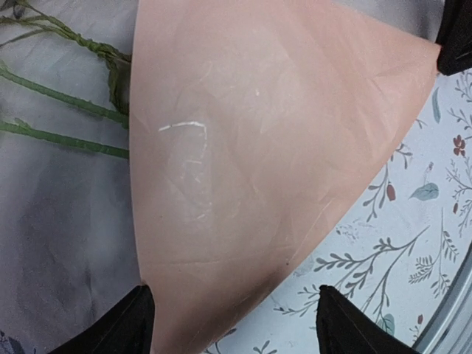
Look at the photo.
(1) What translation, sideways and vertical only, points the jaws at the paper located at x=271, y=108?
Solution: The move is 2.0 centimetres right and 6.2 centimetres up.
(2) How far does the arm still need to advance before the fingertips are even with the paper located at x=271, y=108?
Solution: 7.4 centimetres.
